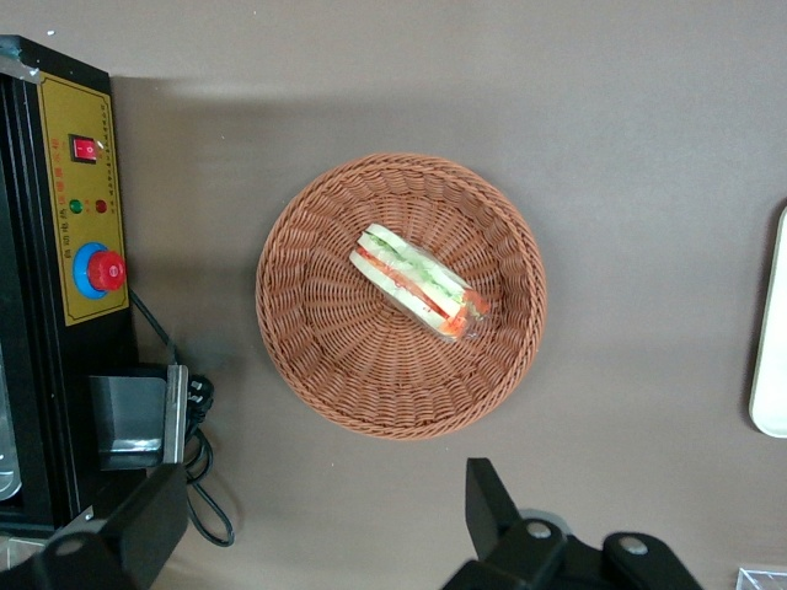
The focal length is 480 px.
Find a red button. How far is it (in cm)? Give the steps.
Pixel: (98, 271)
Edge pixels: (106, 251), (106, 291)
Apparent size = 291 - 251 = 40 px
True size ≈ 4.2 cm
Distance from the camera = focal length · true size / apparent size = 480 · 4.2 / 40 = 50.4 cm
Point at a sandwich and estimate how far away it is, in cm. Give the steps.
Pixel: (422, 278)
Edge pixels: (400, 306), (434, 260)
Apparent size = √((434 - 400)² + (306 - 260)²) = 57 px
True size ≈ 5.2 cm
Distance from the camera = focal length · true size / apparent size = 480 · 5.2 / 57 = 43.8 cm
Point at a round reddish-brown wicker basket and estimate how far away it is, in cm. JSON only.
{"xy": [319, 355], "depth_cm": 54.1}
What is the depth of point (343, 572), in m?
0.615
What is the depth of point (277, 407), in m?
0.579
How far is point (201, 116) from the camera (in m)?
0.521
